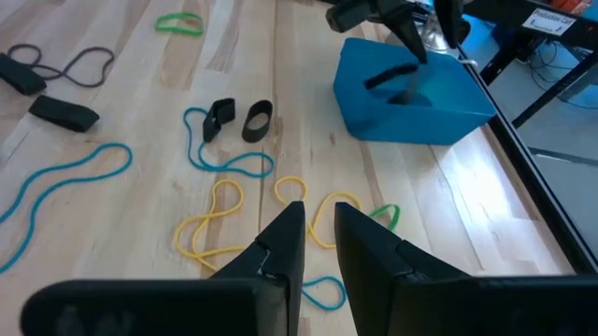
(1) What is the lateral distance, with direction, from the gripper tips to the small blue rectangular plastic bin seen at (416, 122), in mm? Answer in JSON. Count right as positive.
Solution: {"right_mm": 129}
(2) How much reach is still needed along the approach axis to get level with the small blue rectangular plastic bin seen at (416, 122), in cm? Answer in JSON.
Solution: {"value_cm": 26}
